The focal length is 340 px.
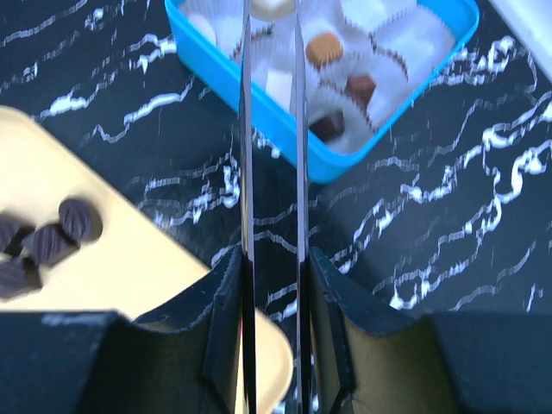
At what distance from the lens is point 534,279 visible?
0.300 m

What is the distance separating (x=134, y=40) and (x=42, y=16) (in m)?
0.074

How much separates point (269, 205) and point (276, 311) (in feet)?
0.276

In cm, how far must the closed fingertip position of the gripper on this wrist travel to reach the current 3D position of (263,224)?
12.5

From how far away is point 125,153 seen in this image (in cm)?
26.6

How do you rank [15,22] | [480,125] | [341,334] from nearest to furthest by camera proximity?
1. [341,334]
2. [15,22]
3. [480,125]

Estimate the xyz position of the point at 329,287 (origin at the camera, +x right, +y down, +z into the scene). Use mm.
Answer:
(14, 22, 95)

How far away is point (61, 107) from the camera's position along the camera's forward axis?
265mm

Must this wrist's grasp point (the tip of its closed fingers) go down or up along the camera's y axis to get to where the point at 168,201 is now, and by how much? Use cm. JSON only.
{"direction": "up", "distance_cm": 2.7}

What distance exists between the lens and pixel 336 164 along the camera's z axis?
0.235 metres

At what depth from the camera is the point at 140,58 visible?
0.920ft

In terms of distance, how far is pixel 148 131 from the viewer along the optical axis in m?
0.272

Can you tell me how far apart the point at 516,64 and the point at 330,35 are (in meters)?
0.202

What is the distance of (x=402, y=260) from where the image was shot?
0.936 feet

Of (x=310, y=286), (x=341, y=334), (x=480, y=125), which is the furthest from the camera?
(x=480, y=125)

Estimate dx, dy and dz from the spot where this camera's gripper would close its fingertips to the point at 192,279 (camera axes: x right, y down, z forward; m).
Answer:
(-0.064, 0.033, 0.106)

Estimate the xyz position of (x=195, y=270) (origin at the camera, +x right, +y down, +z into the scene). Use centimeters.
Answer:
(-6.4, 4.5, 25.6)

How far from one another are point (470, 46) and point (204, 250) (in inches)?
12.67

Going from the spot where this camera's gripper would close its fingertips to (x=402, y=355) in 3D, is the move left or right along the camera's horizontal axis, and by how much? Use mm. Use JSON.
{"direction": "right", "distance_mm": 17}

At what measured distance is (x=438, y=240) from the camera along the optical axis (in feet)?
0.961

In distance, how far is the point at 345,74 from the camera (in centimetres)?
27.4

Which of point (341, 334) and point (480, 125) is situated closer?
point (341, 334)

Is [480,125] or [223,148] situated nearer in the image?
[223,148]

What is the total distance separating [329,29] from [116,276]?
26.2cm

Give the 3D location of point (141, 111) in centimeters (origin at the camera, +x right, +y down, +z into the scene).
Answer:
(-11.2, -8.1, 27.3)

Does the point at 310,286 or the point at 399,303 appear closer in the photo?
the point at 310,286

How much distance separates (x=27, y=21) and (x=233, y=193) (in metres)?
0.218
